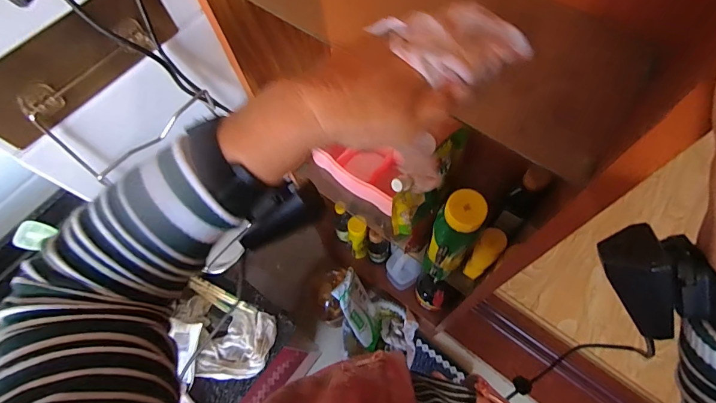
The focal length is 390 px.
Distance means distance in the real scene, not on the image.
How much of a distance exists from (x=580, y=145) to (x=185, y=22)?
0.427 meters

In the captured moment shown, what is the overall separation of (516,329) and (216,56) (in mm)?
1289

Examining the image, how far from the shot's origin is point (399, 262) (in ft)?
3.311

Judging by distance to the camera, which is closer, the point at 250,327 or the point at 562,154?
the point at 562,154

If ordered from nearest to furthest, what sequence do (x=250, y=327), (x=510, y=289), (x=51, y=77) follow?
1. (x=51, y=77)
2. (x=250, y=327)
3. (x=510, y=289)

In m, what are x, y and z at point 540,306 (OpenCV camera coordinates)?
(0.647, 0.371, 1.342)

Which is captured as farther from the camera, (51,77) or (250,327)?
(250,327)

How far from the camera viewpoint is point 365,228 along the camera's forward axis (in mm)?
1016

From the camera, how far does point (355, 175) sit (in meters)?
0.745

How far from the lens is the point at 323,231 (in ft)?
4.044

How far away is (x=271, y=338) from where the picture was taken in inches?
26.71

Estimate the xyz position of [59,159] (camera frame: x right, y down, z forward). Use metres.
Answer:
(-0.310, -0.043, 0.414)

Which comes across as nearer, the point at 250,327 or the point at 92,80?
the point at 92,80

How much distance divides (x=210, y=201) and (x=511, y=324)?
133.9 cm

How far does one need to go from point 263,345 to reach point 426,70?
0.563 metres

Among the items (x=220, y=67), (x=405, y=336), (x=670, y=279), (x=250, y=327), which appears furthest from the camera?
(x=405, y=336)

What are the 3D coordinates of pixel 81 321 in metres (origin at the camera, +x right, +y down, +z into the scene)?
(-0.172, 0.075, 0.250)

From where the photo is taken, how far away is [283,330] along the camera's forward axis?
2.272 feet

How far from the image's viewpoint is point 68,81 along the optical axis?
1.245ft

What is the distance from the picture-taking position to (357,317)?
1.087 metres

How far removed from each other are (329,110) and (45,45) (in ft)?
0.915

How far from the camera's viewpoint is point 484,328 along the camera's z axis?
1427mm

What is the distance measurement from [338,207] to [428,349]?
0.640 meters
